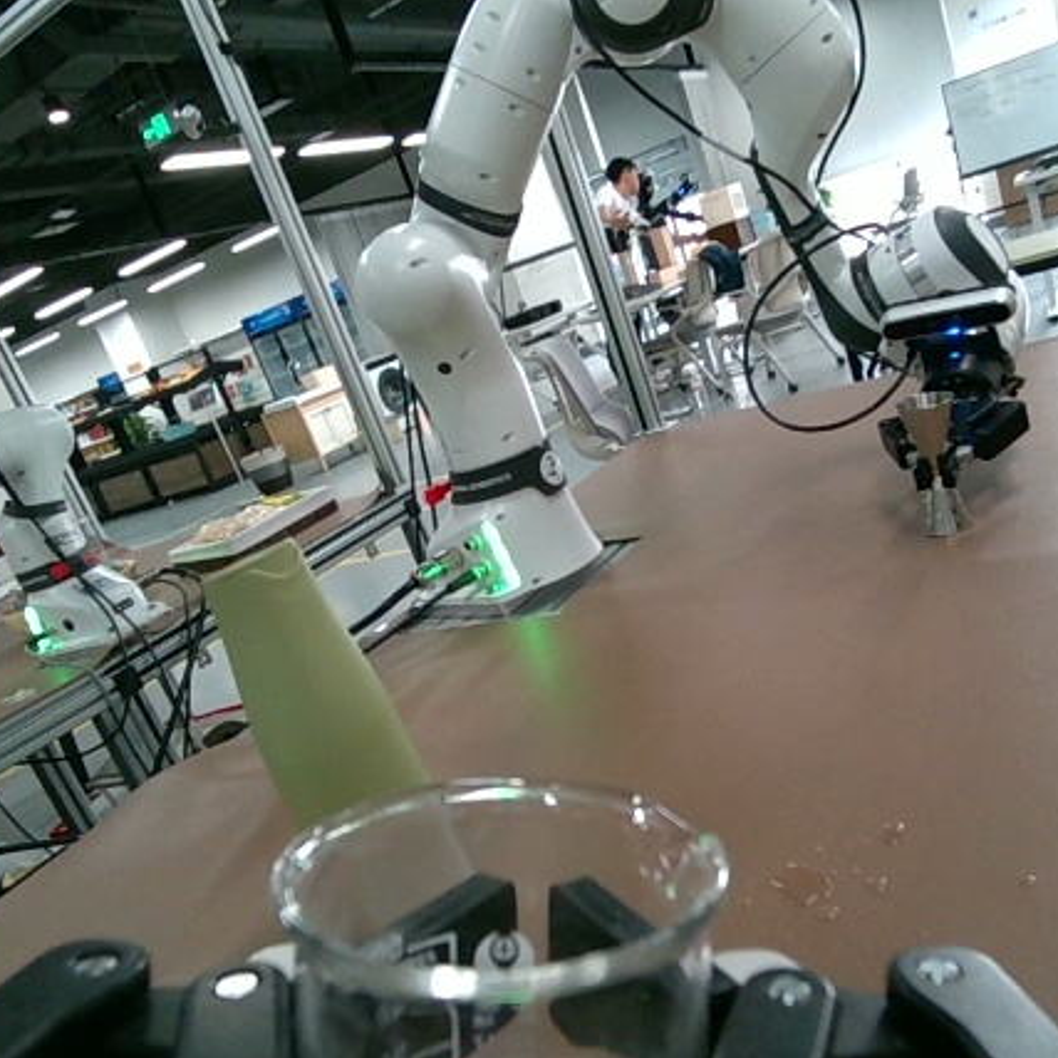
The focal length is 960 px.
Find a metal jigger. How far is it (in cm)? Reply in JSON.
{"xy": [927, 412], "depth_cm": 79.4}
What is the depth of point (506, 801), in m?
0.149
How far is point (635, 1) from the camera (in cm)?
81.5
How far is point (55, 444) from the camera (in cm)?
157.0
